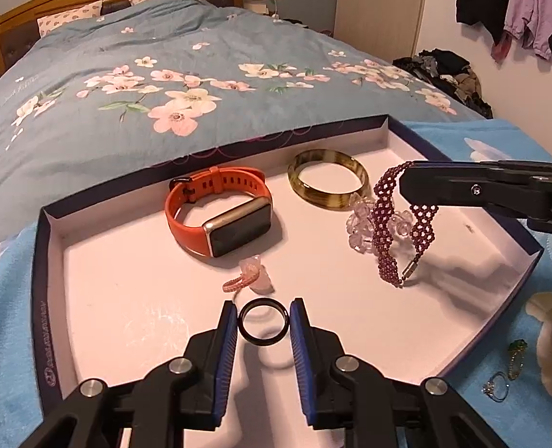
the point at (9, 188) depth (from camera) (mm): 279
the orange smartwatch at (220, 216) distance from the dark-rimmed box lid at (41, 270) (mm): 108
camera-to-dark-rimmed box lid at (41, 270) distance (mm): 125
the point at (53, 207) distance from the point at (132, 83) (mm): 433
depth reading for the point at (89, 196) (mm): 166
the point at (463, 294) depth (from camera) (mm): 159
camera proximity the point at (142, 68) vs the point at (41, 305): point at (41, 305)
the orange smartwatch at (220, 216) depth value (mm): 157
